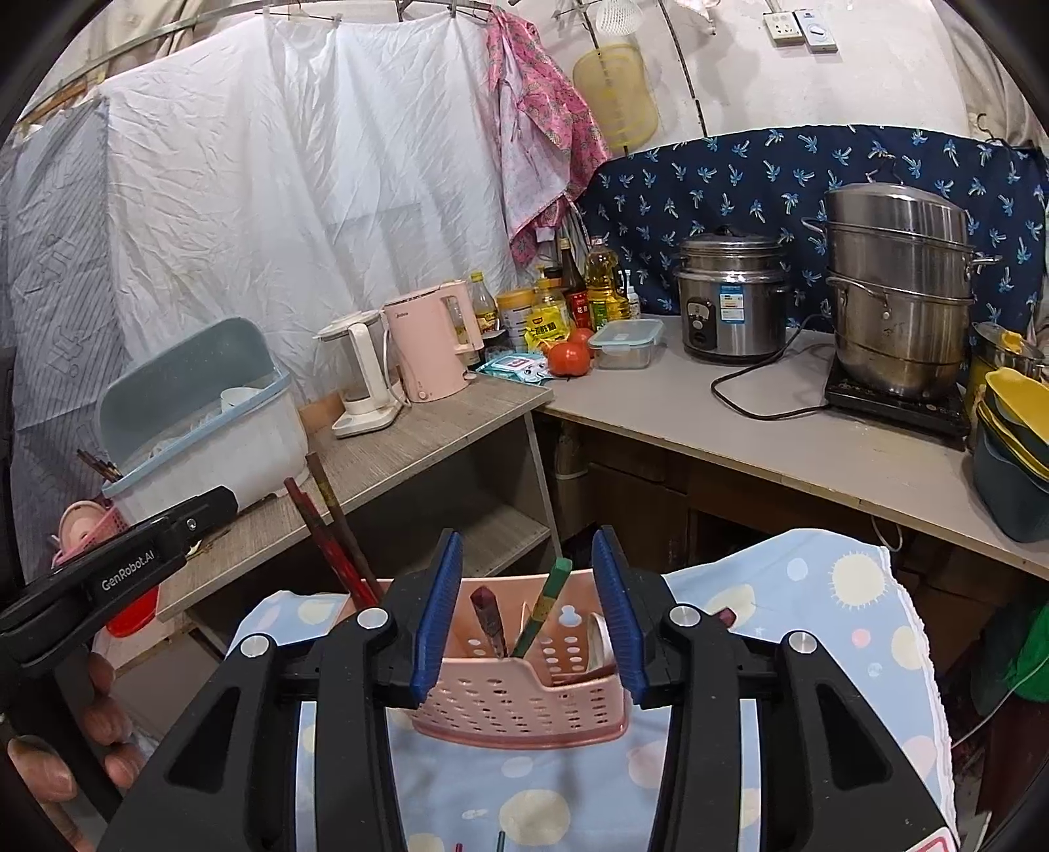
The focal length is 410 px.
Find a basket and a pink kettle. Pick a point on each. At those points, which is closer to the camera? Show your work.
Basket: at (486, 702), depth ~ 22.3 cm
Pink kettle: at (417, 318), depth ~ 77.4 cm
Depths: 22.3 < 77.4
Answer: basket
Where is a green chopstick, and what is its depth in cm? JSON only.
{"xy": [555, 580], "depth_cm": 16.3}
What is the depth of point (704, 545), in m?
0.833
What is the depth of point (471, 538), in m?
0.970
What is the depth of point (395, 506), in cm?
107.5
